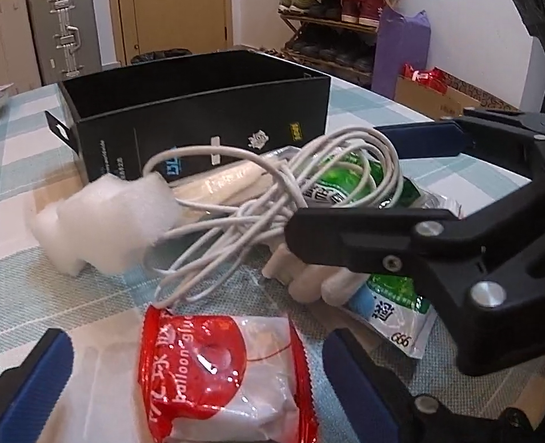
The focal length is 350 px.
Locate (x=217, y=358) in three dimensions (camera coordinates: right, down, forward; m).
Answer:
(-0.018, 0.047, 0.115)

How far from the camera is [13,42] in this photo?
4.156ft

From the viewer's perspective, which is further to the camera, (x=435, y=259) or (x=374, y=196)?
(x=374, y=196)

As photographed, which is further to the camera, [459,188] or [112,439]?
[459,188]

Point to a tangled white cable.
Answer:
(259,199)

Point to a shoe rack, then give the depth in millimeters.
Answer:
(339, 4), 1478 millimeters

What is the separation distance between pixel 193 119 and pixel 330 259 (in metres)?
0.125

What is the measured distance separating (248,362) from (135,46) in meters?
2.586

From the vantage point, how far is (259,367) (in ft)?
0.374

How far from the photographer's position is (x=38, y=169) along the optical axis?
0.835ft

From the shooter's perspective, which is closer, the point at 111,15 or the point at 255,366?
the point at 255,366

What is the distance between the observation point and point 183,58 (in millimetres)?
277

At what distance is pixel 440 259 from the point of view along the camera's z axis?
0.257ft

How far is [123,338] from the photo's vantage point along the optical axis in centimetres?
14.1

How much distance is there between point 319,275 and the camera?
15.2cm

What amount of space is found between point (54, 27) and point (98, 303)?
1.892 meters

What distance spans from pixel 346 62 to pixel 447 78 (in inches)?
19.07

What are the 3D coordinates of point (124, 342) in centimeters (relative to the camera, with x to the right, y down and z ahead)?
(-6.4, 5.4, 13.9)

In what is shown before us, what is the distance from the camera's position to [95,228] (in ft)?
0.403
